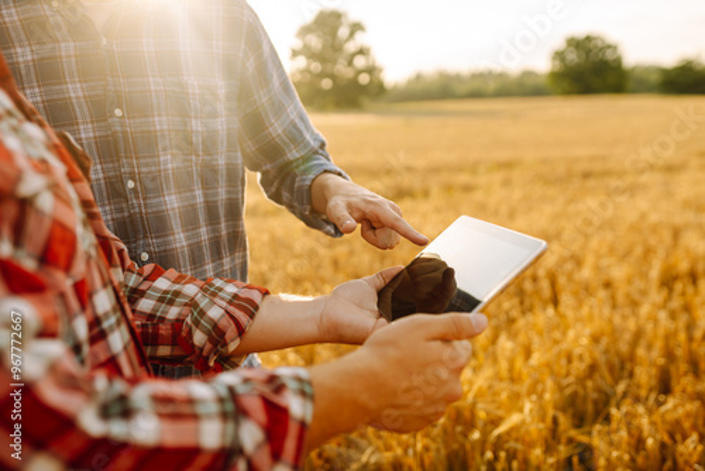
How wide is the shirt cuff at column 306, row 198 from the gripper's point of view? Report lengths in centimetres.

Best guess: 11.4 centimetres.

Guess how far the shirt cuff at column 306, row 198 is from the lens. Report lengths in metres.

Depth: 1.023 metres.

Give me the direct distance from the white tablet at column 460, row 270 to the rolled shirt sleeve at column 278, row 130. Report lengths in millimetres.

Roughly 376 millimetres in a straight line.

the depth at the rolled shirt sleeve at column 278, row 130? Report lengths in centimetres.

I'd say 102.3 centimetres.

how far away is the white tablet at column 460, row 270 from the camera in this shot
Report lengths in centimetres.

Estimated at 81.3 centimetres.

